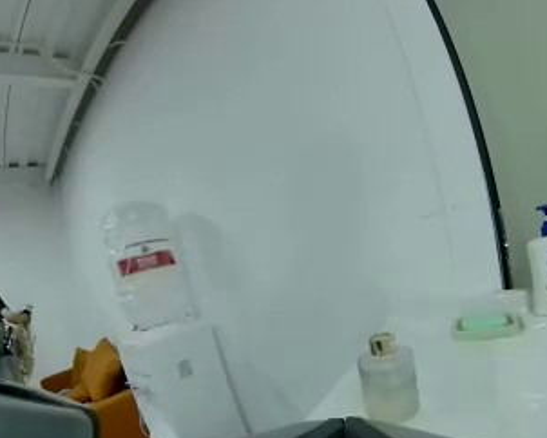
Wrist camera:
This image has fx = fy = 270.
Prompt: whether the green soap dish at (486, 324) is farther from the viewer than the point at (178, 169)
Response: Nope.

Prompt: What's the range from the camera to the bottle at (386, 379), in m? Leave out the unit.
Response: 0.236

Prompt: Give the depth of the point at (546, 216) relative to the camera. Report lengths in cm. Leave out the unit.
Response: 34.3

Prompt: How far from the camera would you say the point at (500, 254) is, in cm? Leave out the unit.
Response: 47.5

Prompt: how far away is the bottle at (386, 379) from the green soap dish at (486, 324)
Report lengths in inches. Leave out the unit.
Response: 11.4

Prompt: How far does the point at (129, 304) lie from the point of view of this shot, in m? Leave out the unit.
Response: 0.959

